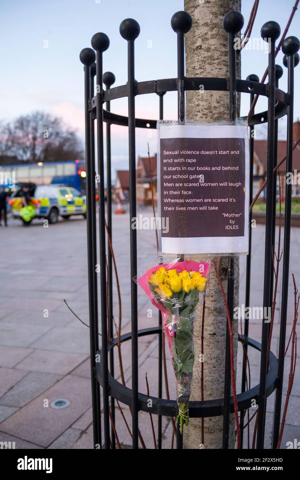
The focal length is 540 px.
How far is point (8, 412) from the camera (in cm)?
196.1
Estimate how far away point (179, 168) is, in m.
1.255
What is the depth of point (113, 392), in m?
1.350
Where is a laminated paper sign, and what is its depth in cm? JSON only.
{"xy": [203, 189], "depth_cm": 125.6}
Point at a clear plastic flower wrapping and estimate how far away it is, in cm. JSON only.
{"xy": [178, 315], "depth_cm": 124.9}
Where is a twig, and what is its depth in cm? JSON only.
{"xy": [118, 329], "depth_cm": 148.4}
